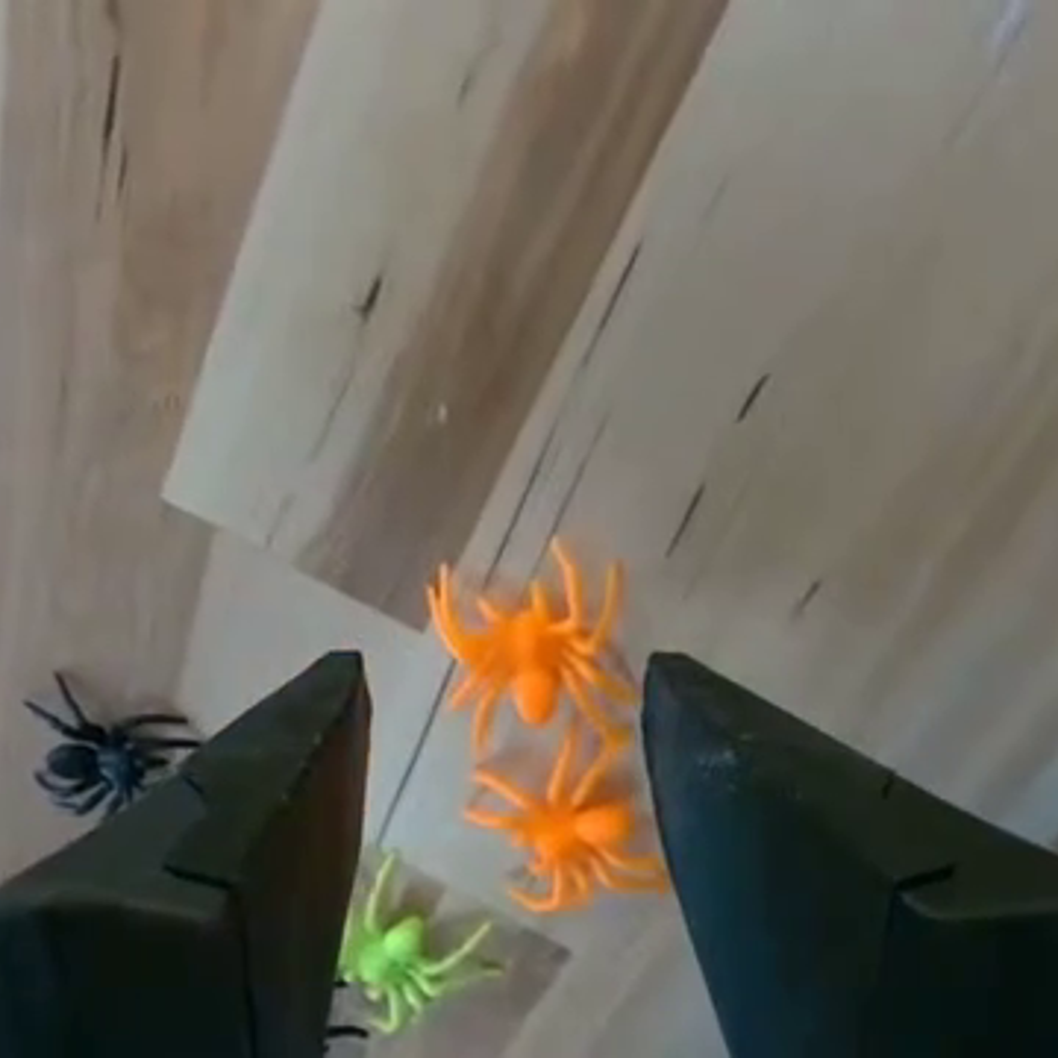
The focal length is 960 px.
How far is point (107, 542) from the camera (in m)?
0.15
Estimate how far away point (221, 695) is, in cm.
15.1
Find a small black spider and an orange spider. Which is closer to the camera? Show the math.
Small black spider: at (107, 759), depth: about 15.9 cm
Orange spider: at (530, 656), depth: about 13.4 cm
Comparison: 13.4 < 15.9
Answer: orange spider
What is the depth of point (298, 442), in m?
0.13
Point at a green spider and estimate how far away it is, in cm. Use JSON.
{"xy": [401, 980], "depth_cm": 16.0}
